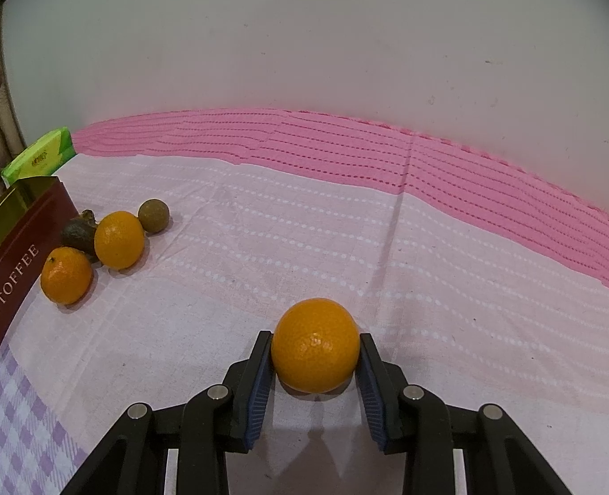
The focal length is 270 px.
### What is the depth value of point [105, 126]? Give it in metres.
0.399

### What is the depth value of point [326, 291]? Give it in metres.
0.145

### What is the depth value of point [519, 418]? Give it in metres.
0.085

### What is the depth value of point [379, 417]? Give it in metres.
0.069

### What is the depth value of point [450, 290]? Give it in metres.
0.143

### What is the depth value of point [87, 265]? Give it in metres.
0.144

